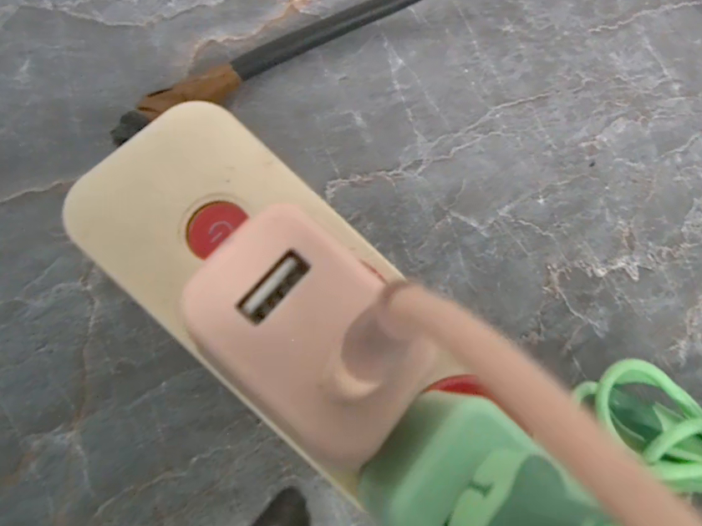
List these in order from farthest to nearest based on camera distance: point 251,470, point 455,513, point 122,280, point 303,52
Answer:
point 303,52
point 251,470
point 122,280
point 455,513

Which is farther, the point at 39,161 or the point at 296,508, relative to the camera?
the point at 39,161

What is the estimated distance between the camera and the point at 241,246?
0.099 metres

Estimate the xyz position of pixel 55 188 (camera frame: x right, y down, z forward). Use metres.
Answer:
(-0.080, -0.021, 0.177)

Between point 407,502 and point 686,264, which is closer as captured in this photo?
point 407,502

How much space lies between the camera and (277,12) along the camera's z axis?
19.8 centimetres

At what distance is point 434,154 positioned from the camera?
0.191m

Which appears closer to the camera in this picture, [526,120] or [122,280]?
[122,280]

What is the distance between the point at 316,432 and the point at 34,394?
101mm

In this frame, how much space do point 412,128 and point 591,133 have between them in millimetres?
72

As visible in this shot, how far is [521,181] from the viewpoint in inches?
7.59

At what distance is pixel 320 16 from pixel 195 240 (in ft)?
0.315

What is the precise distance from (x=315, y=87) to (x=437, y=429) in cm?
13.1

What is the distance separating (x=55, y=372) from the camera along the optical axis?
166 mm

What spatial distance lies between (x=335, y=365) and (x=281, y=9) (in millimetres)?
144

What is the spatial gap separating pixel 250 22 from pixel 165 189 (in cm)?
7.5

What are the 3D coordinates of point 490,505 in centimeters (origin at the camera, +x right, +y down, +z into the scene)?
(2.2, 3.5, 8.9)

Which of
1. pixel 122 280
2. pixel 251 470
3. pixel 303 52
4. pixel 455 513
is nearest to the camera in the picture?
pixel 455 513

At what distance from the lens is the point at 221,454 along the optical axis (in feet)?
0.542

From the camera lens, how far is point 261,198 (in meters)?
0.152

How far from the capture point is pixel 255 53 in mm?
186

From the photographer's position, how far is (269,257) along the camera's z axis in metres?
0.099

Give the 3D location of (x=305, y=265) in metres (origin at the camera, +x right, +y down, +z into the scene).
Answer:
(-0.007, 0.000, 0.099)
